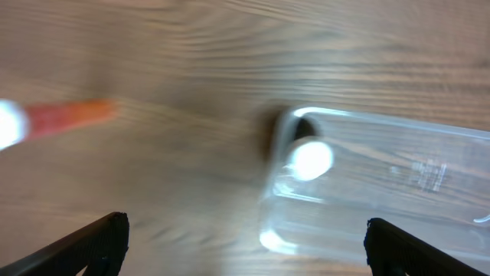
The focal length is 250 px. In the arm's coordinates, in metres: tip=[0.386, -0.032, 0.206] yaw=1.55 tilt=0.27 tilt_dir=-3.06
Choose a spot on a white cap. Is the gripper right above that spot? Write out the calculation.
White cap: at (310, 159)
Spot straight below the gripper: (250, 133)
Offset right in the picture ≈ 0.047 m
Offset up in the picture ≈ 0.000 m
Picture right, in the arm's axes = (cos(yaw), sin(yaw)) = (cos(1.55), sin(1.55)) = (0.021, 1.000)
Picture up, in the arm's axes = (-sin(yaw), cos(yaw)) = (-1.000, 0.021)
Move = offset right × picture right + offset up × picture up = 0.047 × (0.021, 1.000) + 0.000 × (-1.000, 0.021) = (0.001, 0.047) m
Target = tip + move = (0.386, -0.032) + (0.001, 0.047) = (0.387, 0.015) m
Distance to move = √(0.001² + 0.047²) = 0.047 m
Lined up (within 0.02 m)? 0.047 ≥ 0.02, so no
